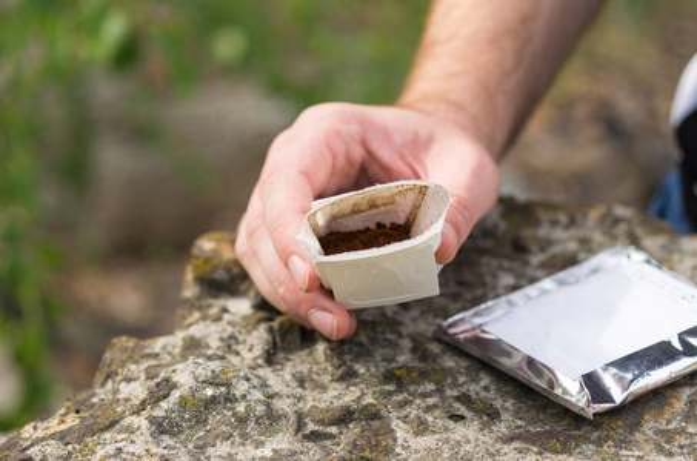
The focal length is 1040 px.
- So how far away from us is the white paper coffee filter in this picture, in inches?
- It's 19.4 in away.
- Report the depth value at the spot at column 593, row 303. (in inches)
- That's 22.1 in.
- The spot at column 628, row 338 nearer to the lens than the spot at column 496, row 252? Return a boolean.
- True
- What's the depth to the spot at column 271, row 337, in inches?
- About 23.1 in.
